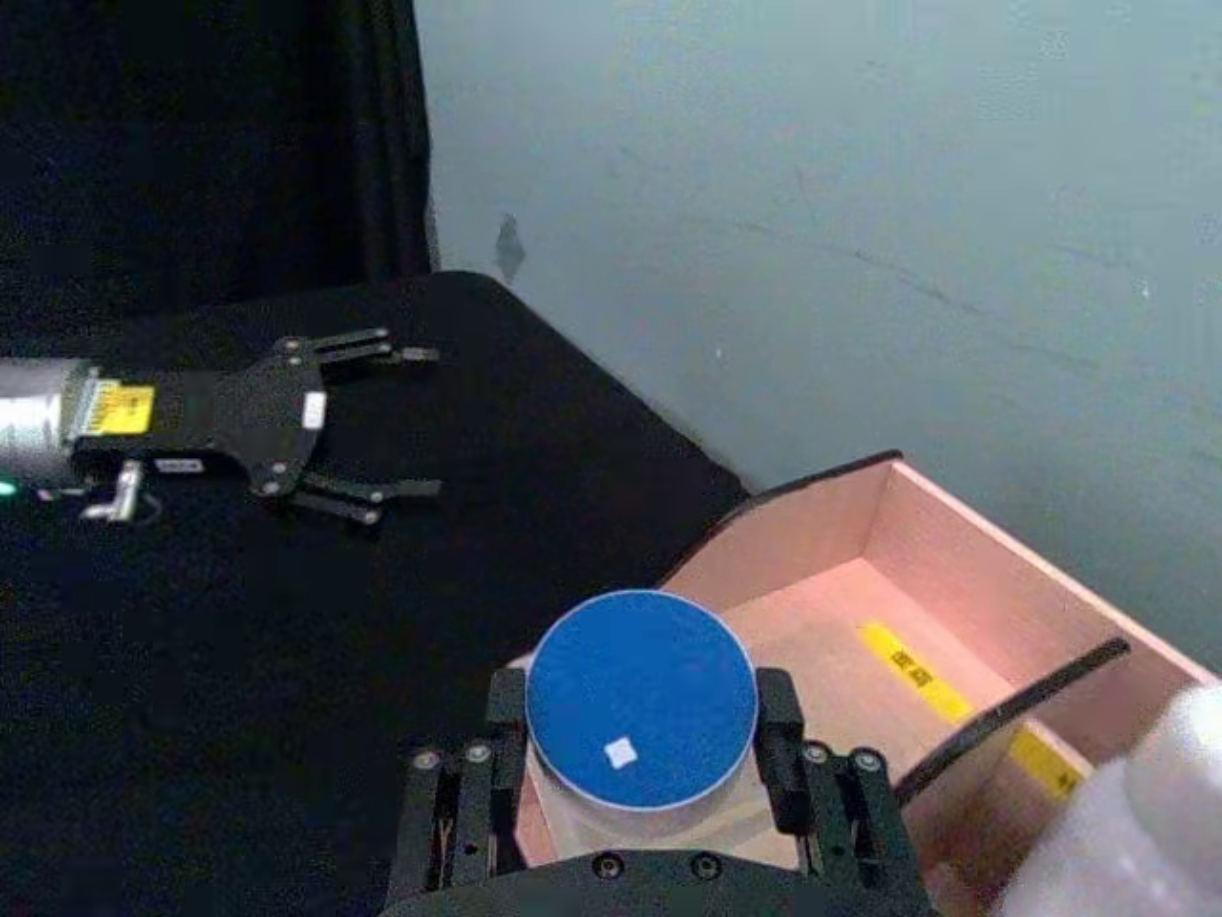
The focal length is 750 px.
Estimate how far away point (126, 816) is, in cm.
31.7
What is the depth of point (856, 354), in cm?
42.1
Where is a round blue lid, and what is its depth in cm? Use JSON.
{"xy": [642, 696], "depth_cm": 14.9}
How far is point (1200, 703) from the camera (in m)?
0.151
